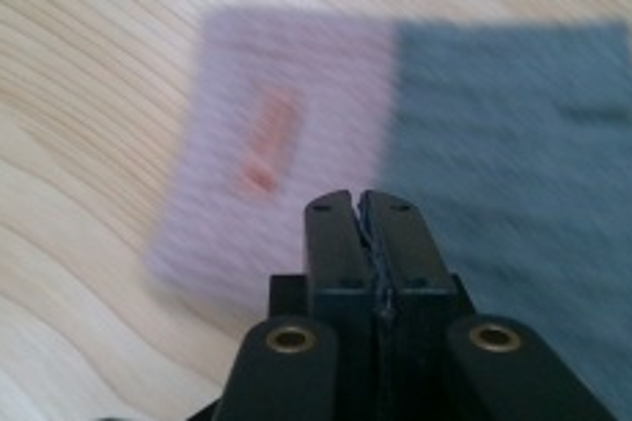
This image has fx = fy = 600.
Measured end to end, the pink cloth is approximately 8.8 cm.
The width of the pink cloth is 5.4 cm.
